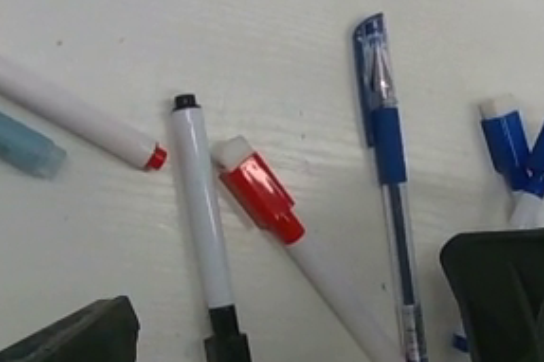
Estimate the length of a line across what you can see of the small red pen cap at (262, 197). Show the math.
Physical span ≈ 4.2 cm
Edges: (222, 143), (296, 242)
Apparent span = sqrt((296 - 222)^2 + (242 - 143)^2) = 124 px
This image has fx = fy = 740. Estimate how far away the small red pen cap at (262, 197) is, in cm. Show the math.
Depth = focal length * physical span / apparent span = 740 * 4.2 / 124 = 25.1 cm
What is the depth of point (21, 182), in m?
0.22
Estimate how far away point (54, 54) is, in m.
0.23
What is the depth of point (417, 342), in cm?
28.9
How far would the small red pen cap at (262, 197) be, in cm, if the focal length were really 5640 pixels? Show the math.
Depth = focal length * physical span / apparent span = 5640 * 4.2 / 124 = 191.0 cm
